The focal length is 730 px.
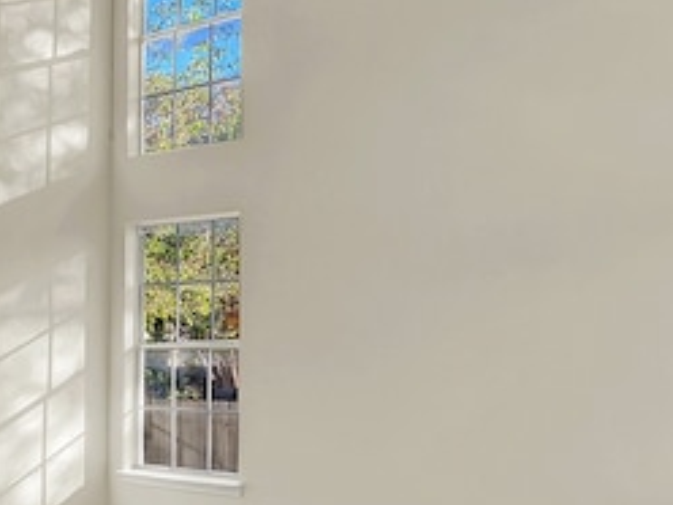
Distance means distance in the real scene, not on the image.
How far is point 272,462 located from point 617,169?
2.29m

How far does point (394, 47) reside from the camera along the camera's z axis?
369 centimetres

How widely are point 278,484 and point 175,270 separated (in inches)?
58.2

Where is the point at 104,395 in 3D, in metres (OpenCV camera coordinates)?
(-1.39, 0.90, 4.62)

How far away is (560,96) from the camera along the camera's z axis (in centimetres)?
319

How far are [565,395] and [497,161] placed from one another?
1.10 m

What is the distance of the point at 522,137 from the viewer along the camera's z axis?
327 cm

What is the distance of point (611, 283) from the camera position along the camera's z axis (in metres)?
2.97

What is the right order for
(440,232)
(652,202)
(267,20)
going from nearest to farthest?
(652,202)
(440,232)
(267,20)

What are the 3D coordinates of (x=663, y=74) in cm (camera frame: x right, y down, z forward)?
(136, -73, 295)

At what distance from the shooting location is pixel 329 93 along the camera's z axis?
12.7ft

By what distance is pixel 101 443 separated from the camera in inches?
180

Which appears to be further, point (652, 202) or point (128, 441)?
point (128, 441)

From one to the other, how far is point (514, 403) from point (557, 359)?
284 mm

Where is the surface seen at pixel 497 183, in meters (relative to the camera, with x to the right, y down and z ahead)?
(0.76, -0.31, 3.32)

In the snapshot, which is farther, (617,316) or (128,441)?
(128,441)

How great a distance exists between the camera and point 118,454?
453 centimetres

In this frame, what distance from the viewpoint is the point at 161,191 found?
4515mm

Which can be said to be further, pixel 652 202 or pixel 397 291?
pixel 397 291

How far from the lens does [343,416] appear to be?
12.0 feet

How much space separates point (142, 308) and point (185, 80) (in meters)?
1.41

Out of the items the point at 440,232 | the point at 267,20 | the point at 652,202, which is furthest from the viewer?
the point at 267,20

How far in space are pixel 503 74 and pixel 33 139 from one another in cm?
268
